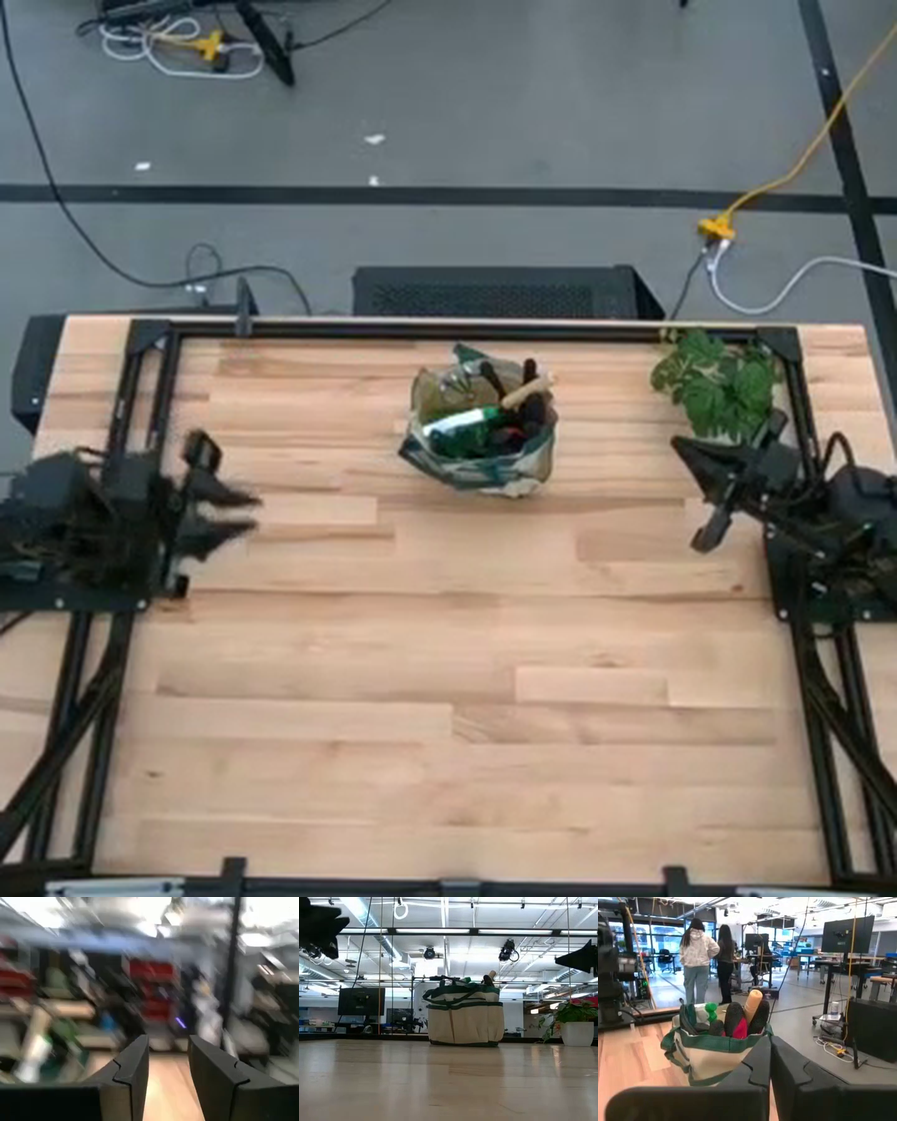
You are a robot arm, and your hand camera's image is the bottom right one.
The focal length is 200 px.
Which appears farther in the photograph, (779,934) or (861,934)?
(779,934)

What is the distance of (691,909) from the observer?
554.1 centimetres

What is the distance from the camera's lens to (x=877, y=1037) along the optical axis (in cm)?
213.7

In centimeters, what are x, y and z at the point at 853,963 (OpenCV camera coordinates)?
(126.1, -54.3, 236.5)

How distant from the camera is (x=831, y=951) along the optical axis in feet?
8.815

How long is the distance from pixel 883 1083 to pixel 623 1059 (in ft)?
6.693

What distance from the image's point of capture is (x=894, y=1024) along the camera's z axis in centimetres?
200.5

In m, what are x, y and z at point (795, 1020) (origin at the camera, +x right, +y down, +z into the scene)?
(0.796, 0.193, 3.361)

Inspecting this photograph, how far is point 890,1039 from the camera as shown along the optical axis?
6.736ft

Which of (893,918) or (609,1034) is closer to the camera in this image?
(609,1034)

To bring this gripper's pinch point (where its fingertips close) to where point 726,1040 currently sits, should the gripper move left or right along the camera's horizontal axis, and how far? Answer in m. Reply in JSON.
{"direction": "left", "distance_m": 0.040}

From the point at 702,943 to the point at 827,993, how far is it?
2117 millimetres

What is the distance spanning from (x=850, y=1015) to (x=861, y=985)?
0.552m

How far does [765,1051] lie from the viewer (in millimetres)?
85

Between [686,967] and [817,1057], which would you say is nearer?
[817,1057]

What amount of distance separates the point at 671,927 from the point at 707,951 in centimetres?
314.0

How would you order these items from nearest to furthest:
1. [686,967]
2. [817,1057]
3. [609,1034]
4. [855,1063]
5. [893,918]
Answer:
[609,1034], [855,1063], [817,1057], [686,967], [893,918]

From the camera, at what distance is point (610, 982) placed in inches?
23.85

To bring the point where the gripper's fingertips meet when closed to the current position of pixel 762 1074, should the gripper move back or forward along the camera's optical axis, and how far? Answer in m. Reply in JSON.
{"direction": "back", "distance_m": 0.044}

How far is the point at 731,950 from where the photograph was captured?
11.948 feet

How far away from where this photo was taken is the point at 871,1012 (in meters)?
2.135

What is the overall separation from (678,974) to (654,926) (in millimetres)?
1438

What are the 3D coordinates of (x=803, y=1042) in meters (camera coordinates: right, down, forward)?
(0.724, 0.428, 2.576)

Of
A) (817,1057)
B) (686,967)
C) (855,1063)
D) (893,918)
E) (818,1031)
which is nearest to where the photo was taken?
(855,1063)

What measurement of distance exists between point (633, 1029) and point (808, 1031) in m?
2.592

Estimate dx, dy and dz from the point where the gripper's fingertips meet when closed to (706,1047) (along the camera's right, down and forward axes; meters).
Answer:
(-0.065, 0.031, 0.154)

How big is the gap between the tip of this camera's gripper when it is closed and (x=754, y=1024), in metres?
0.180
